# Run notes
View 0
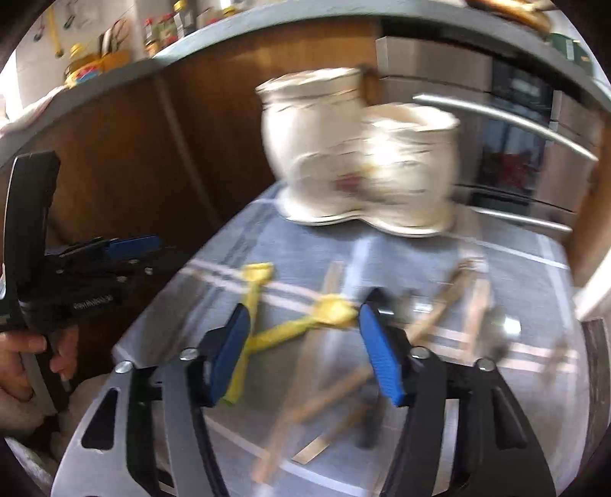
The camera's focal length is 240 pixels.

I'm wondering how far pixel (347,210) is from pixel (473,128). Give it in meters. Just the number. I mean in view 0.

0.342

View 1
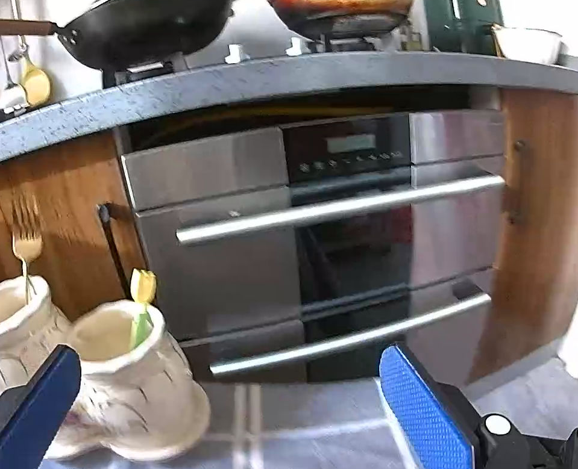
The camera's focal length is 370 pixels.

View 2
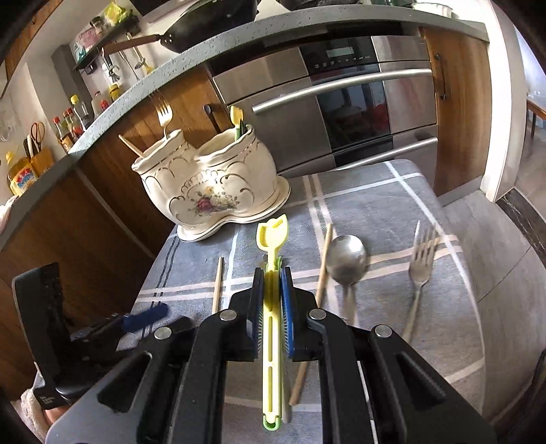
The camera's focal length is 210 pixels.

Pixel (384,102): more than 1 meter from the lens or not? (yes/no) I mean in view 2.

no

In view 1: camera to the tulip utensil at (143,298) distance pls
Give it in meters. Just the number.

0.259

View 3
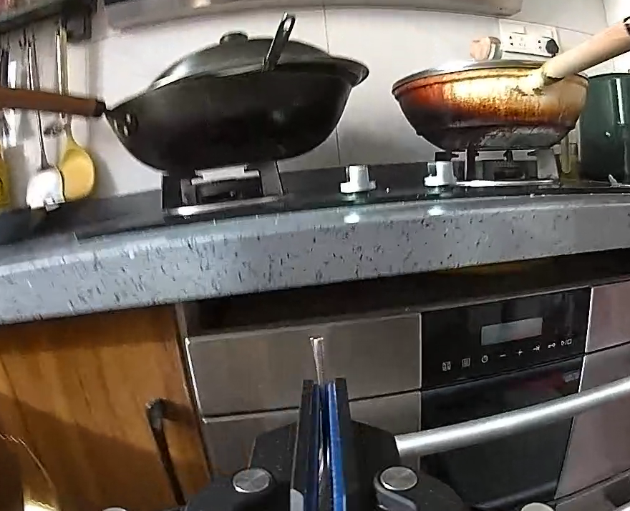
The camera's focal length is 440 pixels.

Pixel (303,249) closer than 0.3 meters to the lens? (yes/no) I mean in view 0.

yes

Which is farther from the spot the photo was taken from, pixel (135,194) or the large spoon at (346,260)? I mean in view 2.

pixel (135,194)

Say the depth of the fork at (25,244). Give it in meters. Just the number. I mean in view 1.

0.249

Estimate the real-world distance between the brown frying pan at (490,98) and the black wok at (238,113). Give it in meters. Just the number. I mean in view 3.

0.320

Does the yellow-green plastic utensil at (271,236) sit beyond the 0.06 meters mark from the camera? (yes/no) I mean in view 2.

yes

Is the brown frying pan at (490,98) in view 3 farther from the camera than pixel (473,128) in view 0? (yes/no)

yes

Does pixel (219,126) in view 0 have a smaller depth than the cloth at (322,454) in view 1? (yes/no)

no

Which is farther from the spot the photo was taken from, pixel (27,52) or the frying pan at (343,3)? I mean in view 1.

pixel (27,52)

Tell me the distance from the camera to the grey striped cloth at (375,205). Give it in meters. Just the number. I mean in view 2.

0.230

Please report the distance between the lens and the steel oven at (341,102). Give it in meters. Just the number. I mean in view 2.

0.421

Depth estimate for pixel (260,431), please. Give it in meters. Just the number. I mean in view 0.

0.121

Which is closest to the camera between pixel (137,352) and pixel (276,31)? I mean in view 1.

pixel (137,352)

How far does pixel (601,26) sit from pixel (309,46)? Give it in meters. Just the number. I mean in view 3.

0.946

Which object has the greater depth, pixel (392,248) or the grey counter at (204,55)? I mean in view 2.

grey counter at (204,55)

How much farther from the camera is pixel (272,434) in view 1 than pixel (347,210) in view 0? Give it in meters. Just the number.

0.056

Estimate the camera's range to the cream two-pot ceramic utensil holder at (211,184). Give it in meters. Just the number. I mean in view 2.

0.235

